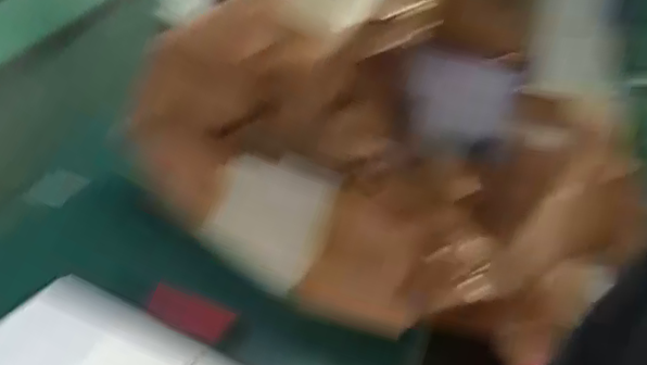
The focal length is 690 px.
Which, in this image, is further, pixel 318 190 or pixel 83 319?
pixel 318 190

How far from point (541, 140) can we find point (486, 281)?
213 mm

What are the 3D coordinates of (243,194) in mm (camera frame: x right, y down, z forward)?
(-74, 12, 640)

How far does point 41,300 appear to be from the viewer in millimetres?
568

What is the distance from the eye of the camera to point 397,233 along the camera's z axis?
0.590m

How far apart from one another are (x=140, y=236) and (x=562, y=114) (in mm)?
436

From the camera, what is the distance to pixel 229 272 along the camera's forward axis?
67.4 centimetres

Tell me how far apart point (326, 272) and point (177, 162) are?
182mm

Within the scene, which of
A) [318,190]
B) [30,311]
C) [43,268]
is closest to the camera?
[30,311]

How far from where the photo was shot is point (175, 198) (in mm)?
669

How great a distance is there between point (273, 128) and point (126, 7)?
62.3 cm

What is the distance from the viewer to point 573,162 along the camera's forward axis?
0.735 m

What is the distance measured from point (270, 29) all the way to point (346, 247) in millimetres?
210

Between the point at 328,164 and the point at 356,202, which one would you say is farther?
the point at 328,164

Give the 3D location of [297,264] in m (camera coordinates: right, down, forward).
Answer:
(-0.024, 0.078, 0.659)

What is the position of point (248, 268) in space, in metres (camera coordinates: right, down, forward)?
(-0.073, 0.084, 0.671)

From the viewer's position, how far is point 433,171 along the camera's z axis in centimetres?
66.9

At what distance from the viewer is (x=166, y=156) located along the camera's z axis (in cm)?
65.6

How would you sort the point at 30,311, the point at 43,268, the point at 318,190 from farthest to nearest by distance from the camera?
the point at 43,268, the point at 318,190, the point at 30,311

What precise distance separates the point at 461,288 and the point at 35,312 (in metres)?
0.351

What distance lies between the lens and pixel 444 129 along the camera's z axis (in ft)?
2.641

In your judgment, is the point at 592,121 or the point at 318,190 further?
the point at 592,121

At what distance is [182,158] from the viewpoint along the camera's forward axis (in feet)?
2.140
